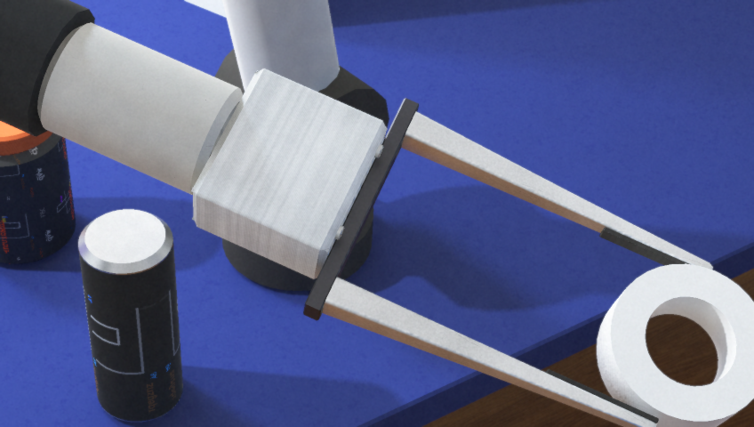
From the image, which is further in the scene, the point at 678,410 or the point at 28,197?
the point at 28,197

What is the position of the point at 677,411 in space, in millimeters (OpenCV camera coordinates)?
(100, 66, 476)

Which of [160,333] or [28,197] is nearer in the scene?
[160,333]

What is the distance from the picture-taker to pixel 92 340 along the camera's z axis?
84.0 cm

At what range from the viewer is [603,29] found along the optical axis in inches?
48.01

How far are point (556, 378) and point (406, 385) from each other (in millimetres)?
430

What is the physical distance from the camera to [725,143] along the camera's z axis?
1.109 m

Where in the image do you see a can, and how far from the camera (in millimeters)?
[132,313], 807 millimeters

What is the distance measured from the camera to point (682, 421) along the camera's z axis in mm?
477

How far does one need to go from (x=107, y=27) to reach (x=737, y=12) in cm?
54.5

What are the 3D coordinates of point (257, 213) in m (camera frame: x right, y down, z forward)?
(-0.040, 0.000, 0.480)

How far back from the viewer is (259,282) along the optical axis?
3.158 ft

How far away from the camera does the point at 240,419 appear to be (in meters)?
0.879

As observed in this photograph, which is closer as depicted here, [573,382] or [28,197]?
[573,382]

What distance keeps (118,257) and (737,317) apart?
40.0 centimetres

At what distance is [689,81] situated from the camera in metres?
1.168

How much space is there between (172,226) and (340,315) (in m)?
0.540

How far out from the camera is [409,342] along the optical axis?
1.595ft
